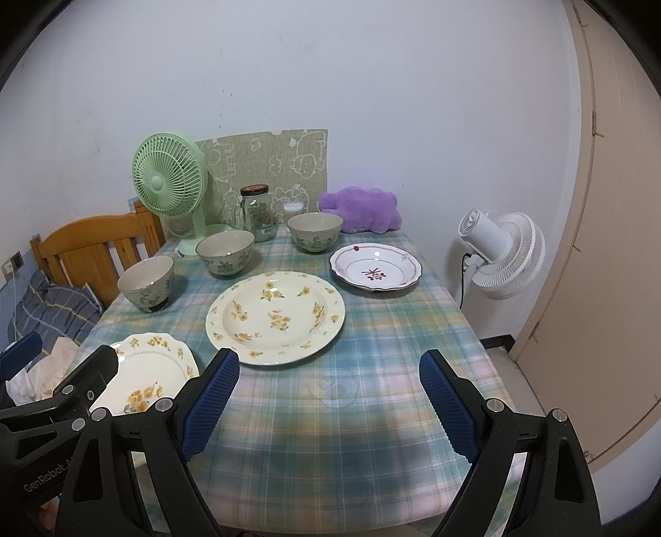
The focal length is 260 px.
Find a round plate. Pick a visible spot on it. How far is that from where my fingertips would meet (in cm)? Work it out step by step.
Where the fingertips would meet: at (330, 353), depth ≈ 12.9 cm
Round plate: at (274, 317), depth ≈ 38.8 cm
Ahead = object depth - fingertip depth = 38.8 - 12.9 = 25.9 cm
Right of the fingertips ≈ -8.5 cm
Down from the fingertips ≈ 1.7 cm
Total distance = sqrt(ahead^2 + right^2 + down^2) = sqrt(25.9^2 + (-8.5)^2 + 1.7^2) = 27.3 cm
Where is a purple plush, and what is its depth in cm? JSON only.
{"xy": [370, 209], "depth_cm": 64.3}
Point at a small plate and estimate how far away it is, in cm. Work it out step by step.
Location: (368, 265)
Edges: (331, 267), (421, 267)
Size in pixels = 421 - 331 = 90 px
Real size ≈ 17.3 cm
Depth = focal length * real size / size in pixels = 260 * 17.3 / 90 = 50.0 cm
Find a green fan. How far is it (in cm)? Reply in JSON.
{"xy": [168, 170], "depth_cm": 42.2}
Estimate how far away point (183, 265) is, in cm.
54.2
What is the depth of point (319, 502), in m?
0.173
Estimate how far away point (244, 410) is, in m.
0.258
